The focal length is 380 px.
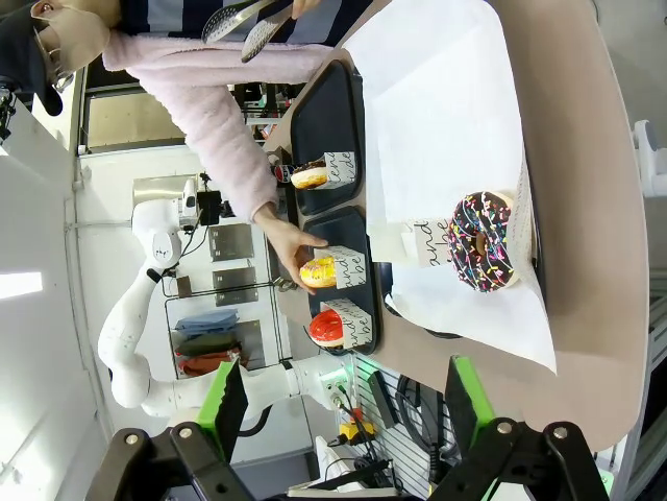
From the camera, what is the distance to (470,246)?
0.340 metres

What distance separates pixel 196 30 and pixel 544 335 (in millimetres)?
729

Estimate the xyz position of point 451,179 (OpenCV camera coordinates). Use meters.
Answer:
(0.131, -0.088, 0.402)

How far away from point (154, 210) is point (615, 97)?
93.7 cm

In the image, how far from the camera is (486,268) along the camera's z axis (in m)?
0.323

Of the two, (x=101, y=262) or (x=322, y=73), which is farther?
(x=101, y=262)

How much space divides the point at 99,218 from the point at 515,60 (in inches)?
110.37

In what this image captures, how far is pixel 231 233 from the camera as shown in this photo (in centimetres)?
280.2

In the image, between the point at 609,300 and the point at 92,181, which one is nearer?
the point at 609,300

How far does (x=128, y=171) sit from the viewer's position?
2.455 m

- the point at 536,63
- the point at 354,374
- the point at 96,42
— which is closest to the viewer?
the point at 536,63

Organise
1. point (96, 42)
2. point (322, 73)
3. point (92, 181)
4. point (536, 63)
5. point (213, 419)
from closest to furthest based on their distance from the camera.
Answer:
point (213, 419) → point (536, 63) → point (96, 42) → point (322, 73) → point (92, 181)

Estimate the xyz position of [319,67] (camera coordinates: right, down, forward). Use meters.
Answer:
(-0.031, -0.400, 0.723)

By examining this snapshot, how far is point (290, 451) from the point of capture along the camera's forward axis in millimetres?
2449

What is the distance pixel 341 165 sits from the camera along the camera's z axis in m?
0.621

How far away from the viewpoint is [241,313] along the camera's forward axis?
282.1 cm

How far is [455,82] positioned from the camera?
370mm

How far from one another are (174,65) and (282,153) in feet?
1.387

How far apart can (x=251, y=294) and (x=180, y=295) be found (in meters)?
0.548

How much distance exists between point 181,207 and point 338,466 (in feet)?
2.987

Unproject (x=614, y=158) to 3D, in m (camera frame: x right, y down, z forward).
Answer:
(0.221, -0.078, 0.232)

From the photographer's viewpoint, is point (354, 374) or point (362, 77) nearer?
point (362, 77)

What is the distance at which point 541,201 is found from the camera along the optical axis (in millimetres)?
309
